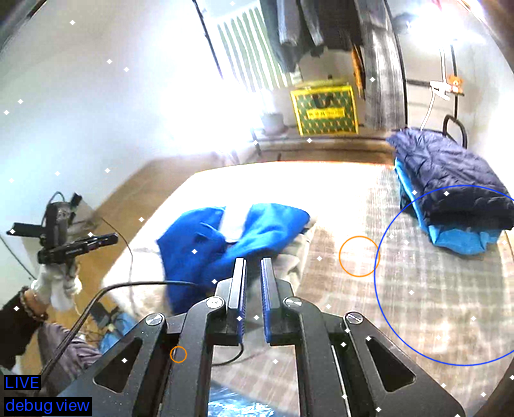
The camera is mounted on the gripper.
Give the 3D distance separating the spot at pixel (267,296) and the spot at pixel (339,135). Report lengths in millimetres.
approx. 1061 mm
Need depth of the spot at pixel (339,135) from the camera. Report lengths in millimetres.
approx. 936 mm
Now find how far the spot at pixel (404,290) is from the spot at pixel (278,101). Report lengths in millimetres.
approx. 1180 mm
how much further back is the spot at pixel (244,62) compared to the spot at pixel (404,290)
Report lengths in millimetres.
approx. 702 mm
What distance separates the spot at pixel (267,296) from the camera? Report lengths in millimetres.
approx. 86 mm
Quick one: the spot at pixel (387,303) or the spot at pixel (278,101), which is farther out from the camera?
the spot at pixel (278,101)
